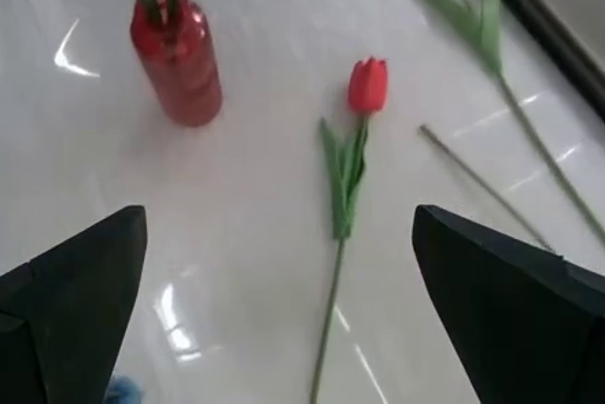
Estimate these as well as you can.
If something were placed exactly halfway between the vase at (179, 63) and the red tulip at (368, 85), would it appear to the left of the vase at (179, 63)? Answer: No.
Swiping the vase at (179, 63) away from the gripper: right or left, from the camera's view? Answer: Left.
